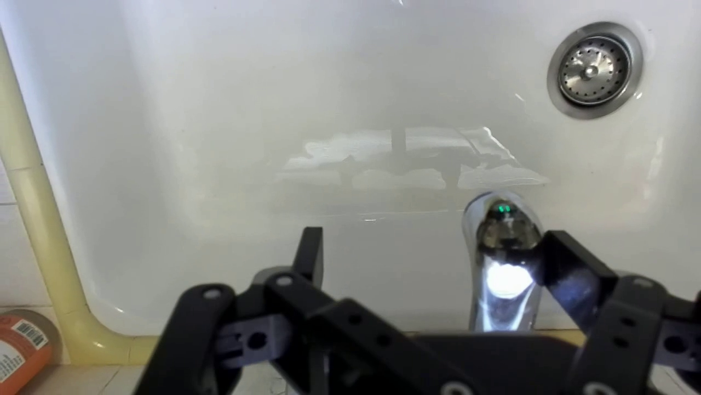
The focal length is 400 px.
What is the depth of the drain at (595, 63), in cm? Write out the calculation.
Real size ≈ 11.1 cm
Opposite edges: (595, 23), (595, 117)
Size in the image = 117 - 23 = 94 px
Distance = focal length * real size / size in the image = 400 * 11.1 / 94 = 47.2 cm
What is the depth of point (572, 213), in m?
0.543
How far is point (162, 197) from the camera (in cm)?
52.2
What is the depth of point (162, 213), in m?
0.520
